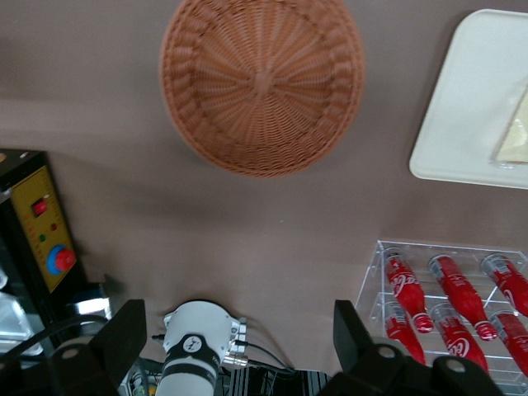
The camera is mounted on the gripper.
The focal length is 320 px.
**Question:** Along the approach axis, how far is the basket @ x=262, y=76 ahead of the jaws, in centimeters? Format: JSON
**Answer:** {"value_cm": 37.6}

